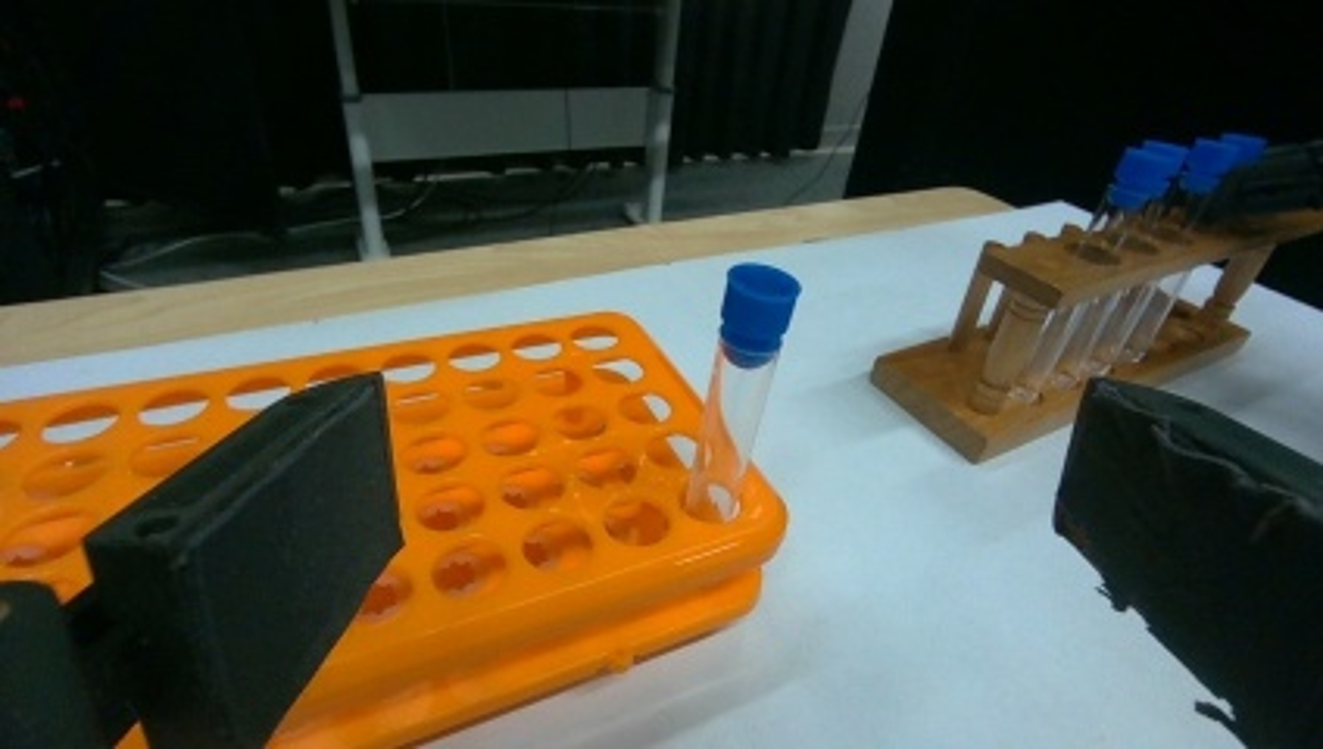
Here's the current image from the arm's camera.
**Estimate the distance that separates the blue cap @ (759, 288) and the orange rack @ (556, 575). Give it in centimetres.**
8.5 centimetres

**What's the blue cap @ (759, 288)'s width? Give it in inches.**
0.6 inches

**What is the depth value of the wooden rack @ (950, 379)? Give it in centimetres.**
31.8 centimetres

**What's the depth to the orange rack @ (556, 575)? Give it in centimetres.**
16.7 centimetres

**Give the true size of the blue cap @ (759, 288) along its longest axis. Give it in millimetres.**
23 millimetres

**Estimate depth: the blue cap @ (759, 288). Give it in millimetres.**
147 millimetres

